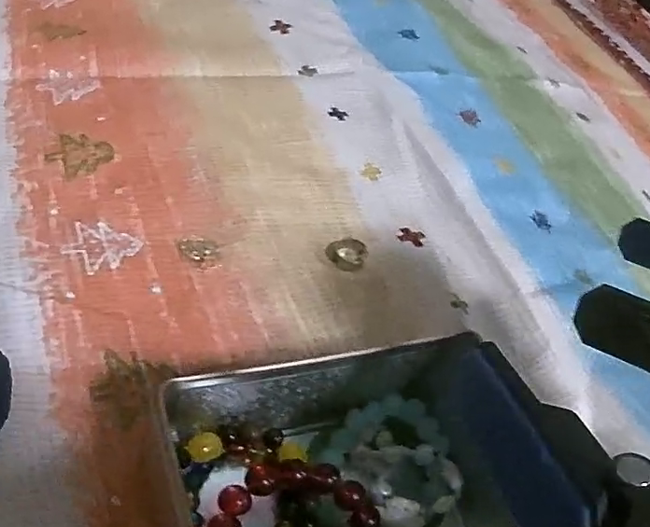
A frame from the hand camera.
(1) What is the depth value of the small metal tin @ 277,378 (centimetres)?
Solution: 20.9 centimetres.
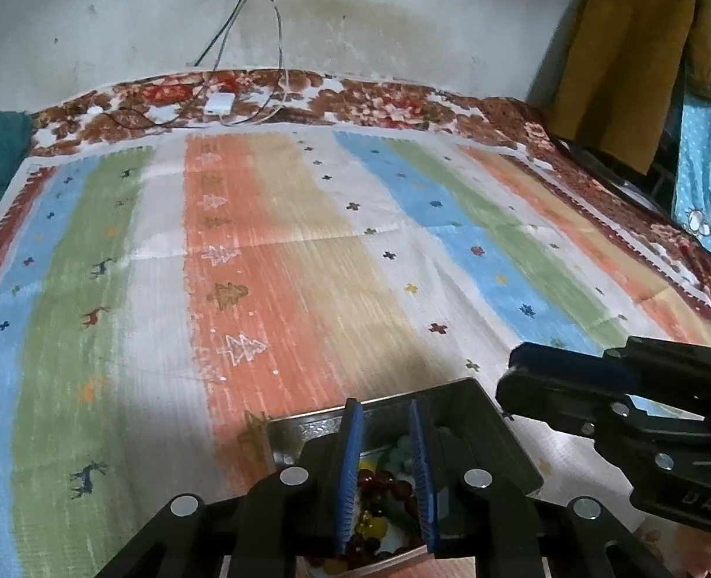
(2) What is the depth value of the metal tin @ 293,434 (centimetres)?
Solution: 18.7 centimetres.
